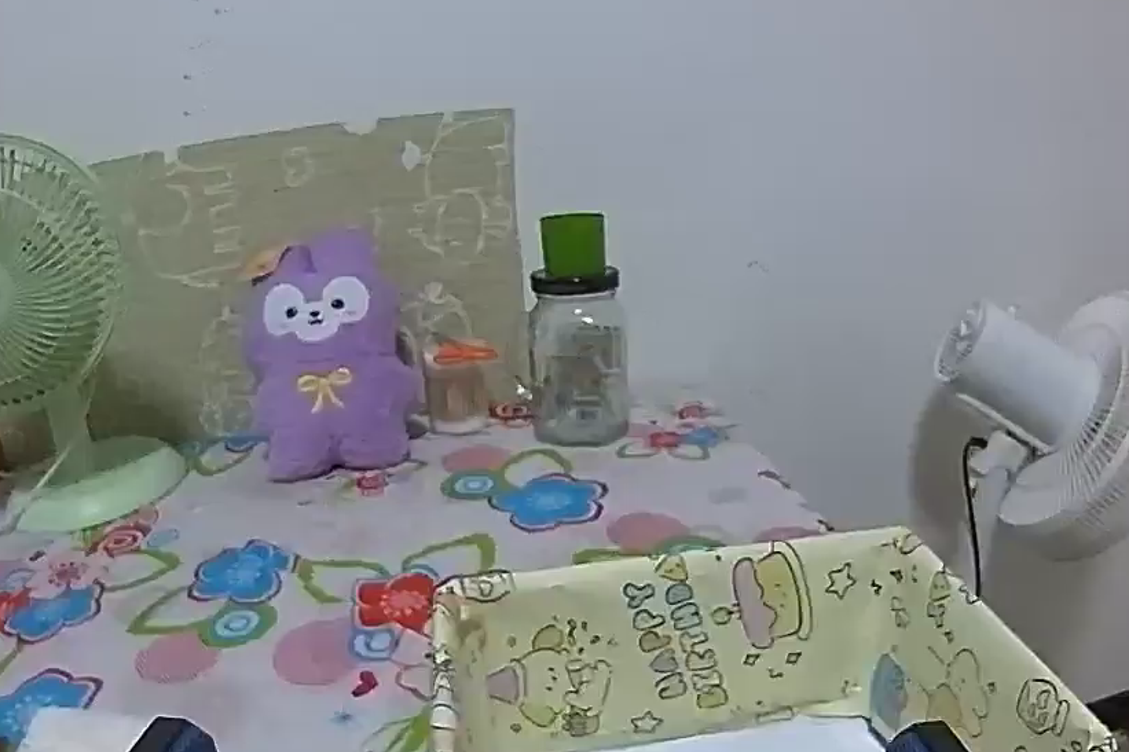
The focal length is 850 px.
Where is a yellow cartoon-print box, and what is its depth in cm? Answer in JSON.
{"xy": [581, 657], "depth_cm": 32.6}
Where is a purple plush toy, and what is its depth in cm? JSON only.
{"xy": [321, 329], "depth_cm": 66.8}
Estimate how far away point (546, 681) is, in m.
0.327
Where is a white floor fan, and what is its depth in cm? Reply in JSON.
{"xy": [1092, 410], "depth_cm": 69.1}
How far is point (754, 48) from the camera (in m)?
0.720
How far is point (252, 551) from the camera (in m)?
0.559
